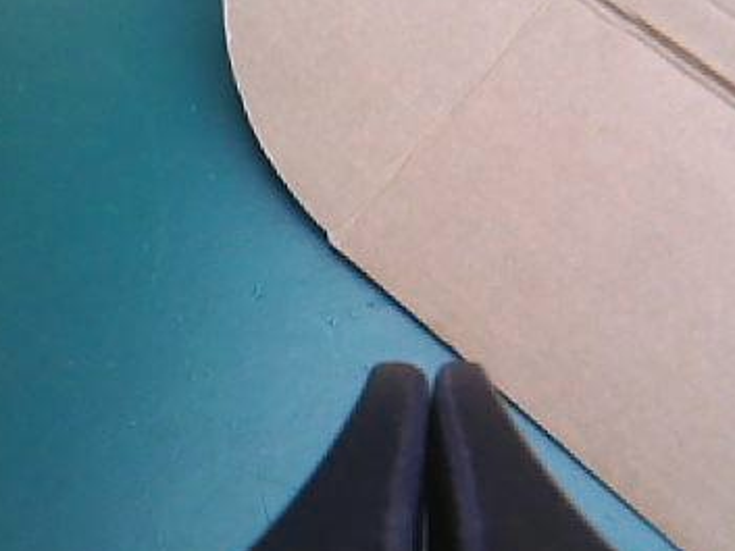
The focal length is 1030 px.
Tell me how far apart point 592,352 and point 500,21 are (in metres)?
0.086

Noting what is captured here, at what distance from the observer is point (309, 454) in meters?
0.252

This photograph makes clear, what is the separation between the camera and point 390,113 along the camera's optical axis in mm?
266

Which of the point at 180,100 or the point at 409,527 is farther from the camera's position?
the point at 180,100

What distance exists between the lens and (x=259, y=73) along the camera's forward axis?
0.279 metres

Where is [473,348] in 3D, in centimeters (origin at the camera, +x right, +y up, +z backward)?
(2.6, -1.8, -25.7)

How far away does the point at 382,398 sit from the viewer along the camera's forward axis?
0.109 meters

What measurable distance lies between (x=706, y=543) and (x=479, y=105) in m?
0.116

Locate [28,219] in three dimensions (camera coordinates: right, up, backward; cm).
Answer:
(-8.8, 1.5, -27.3)

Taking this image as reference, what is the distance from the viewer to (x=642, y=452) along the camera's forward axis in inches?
9.57

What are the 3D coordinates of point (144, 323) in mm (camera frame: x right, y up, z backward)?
(-56, -12, -264)

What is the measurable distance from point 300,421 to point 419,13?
4.25 inches

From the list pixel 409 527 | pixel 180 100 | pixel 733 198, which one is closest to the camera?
pixel 409 527

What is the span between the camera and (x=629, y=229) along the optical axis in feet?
0.808

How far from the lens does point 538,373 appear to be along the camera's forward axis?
25.2 cm

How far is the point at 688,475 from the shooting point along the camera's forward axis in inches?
9.43

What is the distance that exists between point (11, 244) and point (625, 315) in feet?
0.511

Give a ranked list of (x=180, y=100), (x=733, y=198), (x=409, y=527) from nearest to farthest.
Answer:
(x=409, y=527)
(x=733, y=198)
(x=180, y=100)

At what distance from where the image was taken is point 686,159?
0.242 m

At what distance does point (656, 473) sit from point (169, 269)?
0.129 metres

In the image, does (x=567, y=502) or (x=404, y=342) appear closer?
(x=567, y=502)

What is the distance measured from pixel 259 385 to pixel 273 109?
0.074 metres
